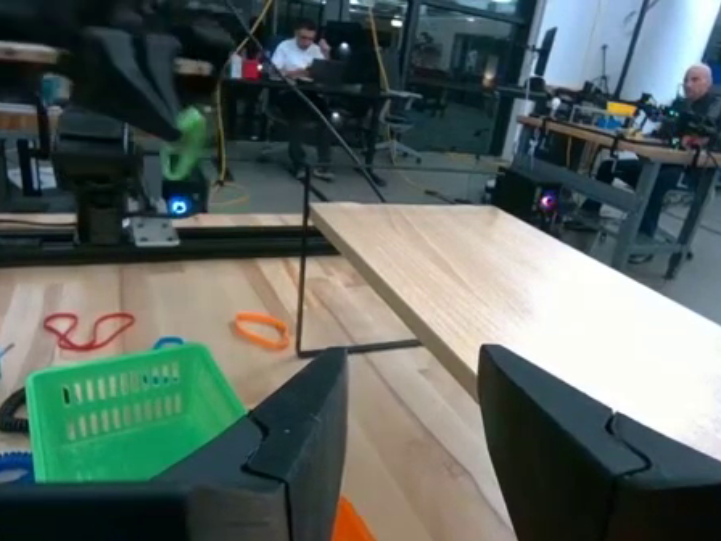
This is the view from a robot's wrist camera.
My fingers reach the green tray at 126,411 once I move 0.18 meters to the left, 0.15 meters down and 0.21 meters forward.
